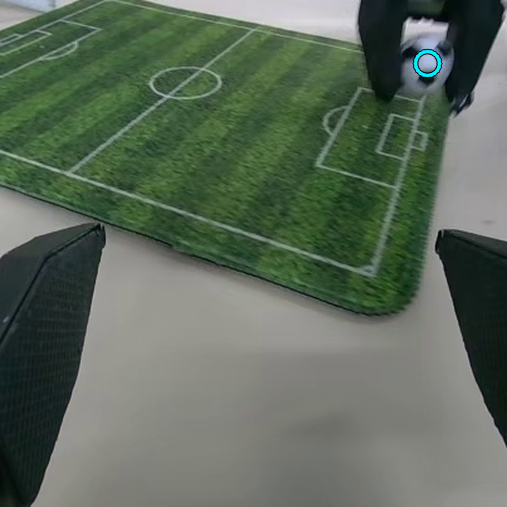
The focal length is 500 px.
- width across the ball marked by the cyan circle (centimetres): 1.9
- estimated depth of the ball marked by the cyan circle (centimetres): 18.6
